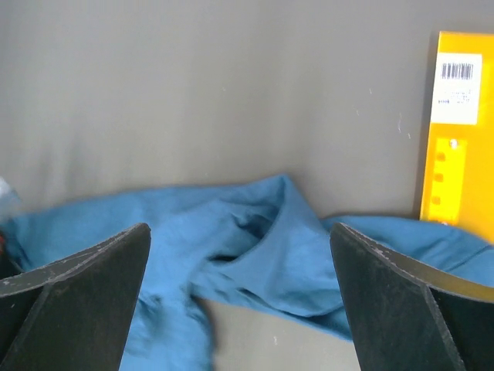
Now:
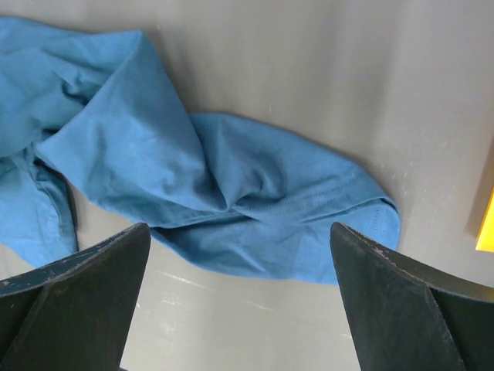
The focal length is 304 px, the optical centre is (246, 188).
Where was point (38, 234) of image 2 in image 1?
hidden
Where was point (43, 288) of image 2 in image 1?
on the gripper
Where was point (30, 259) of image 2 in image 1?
hidden
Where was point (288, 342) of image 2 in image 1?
out of view
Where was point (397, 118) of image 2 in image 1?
hidden
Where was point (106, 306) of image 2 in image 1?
on the gripper
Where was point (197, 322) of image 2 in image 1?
out of view
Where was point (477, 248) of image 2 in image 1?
hidden
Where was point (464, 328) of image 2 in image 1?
on the gripper
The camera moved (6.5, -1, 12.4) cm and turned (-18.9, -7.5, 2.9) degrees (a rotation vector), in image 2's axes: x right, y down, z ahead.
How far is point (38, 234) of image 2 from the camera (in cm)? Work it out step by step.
Same point in image 1: hidden, so can't triangulate
Estimated depth ≈ 37.1 cm
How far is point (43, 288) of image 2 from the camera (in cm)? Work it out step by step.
Same point in image 1: it moves with the camera, so can't triangulate
Estimated depth ≈ 7.2 cm
